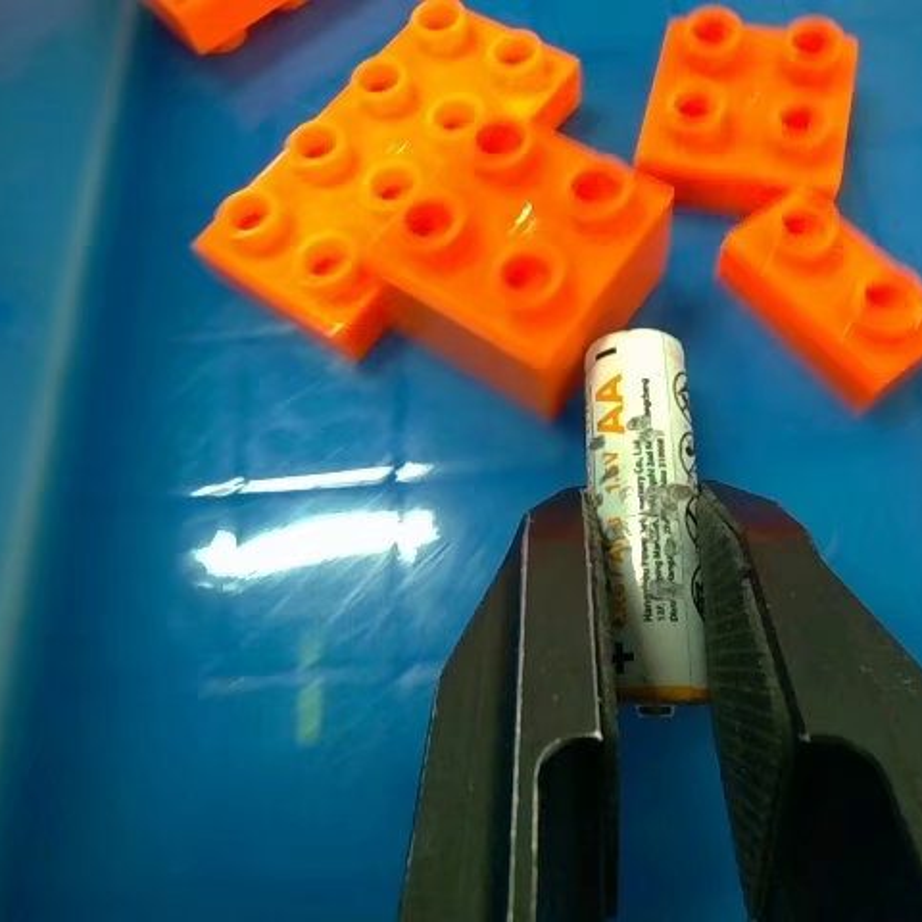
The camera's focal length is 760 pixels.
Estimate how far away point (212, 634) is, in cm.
10.4
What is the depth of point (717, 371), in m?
0.119
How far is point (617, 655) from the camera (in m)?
0.089
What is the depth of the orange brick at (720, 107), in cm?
12.5
